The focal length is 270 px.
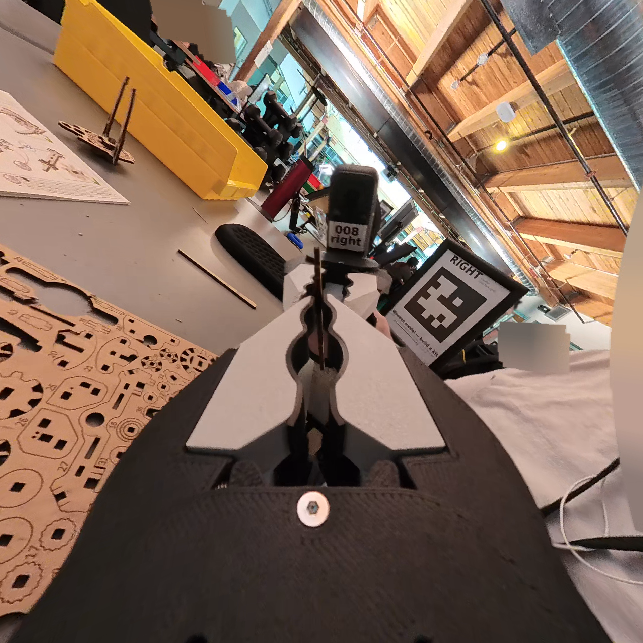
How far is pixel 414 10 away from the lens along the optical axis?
3.887 meters

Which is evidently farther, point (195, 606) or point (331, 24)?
point (331, 24)

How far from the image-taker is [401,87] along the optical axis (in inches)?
192.94

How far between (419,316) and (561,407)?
19.40 inches

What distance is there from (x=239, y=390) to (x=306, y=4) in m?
6.925

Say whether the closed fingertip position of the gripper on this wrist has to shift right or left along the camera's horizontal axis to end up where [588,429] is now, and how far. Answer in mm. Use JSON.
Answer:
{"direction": "right", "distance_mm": 239}

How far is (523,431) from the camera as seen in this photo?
0.872ft

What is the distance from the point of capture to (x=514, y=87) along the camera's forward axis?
11.760ft

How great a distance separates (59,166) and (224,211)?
275mm

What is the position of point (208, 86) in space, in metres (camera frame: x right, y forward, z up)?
(-1.513, 3.601, 3.136)

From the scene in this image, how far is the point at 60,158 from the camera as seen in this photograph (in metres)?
0.254

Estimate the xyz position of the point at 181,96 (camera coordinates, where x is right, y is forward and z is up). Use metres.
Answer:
(-0.203, 0.391, 0.326)

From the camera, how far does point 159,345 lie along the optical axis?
0.189 meters

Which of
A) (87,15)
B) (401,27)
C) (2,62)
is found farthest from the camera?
(401,27)

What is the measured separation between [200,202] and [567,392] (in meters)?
0.555

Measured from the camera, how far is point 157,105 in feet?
1.315

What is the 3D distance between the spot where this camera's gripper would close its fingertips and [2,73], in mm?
432

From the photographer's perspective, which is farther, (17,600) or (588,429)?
(588,429)

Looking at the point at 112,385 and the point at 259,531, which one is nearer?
the point at 259,531

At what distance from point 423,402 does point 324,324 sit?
0.065 metres

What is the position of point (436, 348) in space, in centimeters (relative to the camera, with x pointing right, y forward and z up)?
(29.9, 70.4, -7.0)

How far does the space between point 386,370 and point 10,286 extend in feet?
0.662

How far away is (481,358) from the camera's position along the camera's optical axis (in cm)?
163.5

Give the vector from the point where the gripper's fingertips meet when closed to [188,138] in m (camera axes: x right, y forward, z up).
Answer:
(-0.205, 0.264, 0.268)

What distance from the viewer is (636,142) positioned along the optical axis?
192.2 centimetres

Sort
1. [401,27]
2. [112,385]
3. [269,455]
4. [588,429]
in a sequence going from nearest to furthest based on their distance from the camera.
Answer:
[269,455] → [112,385] → [588,429] → [401,27]

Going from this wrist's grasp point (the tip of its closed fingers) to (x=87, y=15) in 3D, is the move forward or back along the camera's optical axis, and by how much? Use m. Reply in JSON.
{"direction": "forward", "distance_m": 0.209}
